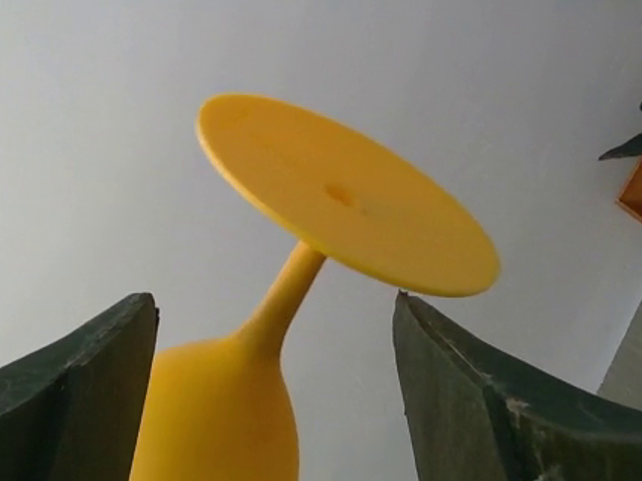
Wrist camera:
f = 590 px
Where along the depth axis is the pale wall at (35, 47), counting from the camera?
68.9 cm

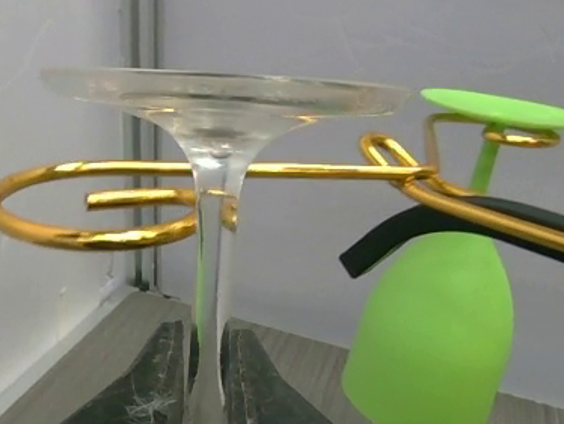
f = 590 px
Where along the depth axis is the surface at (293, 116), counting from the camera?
11.8 cm

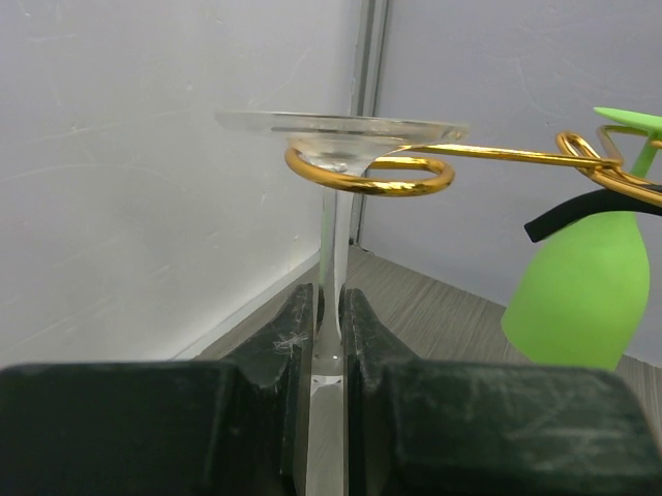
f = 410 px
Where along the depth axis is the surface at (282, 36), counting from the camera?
40.4 cm

